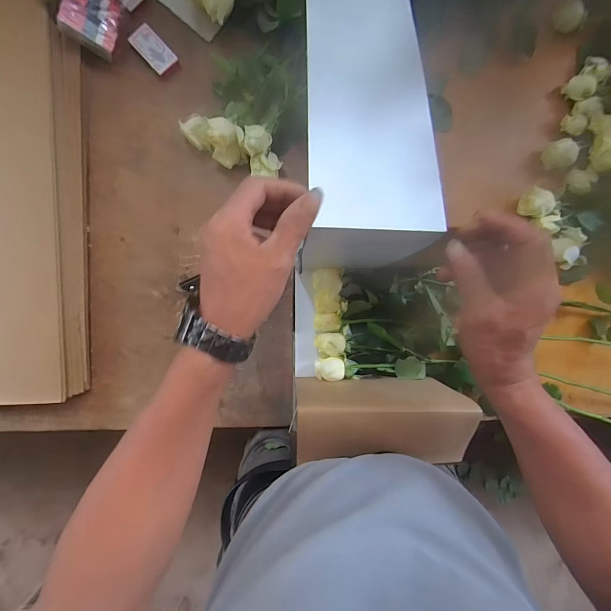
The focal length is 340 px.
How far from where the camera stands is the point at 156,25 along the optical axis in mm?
524

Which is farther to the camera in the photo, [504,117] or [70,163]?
[504,117]

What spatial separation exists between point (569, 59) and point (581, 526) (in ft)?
2.156

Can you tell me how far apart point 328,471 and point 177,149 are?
508 mm

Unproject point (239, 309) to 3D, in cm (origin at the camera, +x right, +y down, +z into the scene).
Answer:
(-4.7, 0.3, 24.3)

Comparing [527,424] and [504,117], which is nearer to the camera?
[527,424]

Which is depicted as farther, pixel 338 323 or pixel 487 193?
pixel 487 193

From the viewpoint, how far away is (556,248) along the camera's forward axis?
1.798ft

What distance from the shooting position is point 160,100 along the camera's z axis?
0.527 metres

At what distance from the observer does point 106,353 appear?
547mm

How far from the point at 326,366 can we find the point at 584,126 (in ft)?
1.771

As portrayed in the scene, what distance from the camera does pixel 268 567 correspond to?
24.7 cm

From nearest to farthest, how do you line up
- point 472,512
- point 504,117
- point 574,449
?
point 574,449 < point 472,512 < point 504,117

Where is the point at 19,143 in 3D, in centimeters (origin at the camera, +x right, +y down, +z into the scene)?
(-44.7, -25.3, 53.4)

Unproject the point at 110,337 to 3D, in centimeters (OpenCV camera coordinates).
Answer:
(-31.3, 5.2, 54.8)

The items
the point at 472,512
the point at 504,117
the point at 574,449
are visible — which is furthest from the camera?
the point at 504,117

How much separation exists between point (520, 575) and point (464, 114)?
2.104ft

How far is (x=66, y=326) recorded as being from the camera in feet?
1.663

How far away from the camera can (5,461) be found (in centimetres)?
121.0

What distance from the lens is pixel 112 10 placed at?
0.491 metres

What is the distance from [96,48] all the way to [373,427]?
0.643m

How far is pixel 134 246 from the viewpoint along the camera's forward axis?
1.799 ft

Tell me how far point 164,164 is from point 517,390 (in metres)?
0.555
